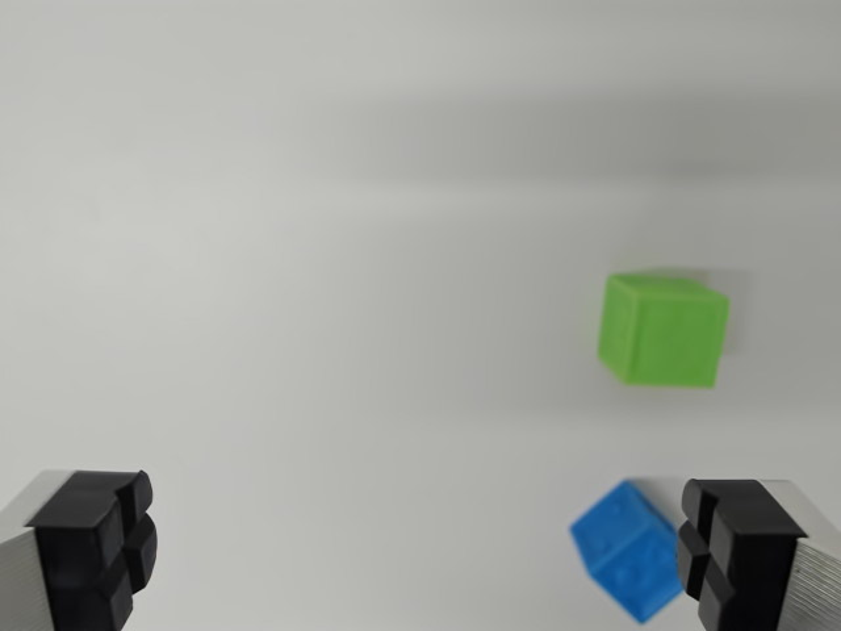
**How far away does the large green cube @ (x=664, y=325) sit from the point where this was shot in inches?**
about 15.2 inches

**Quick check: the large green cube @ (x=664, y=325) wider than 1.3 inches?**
yes

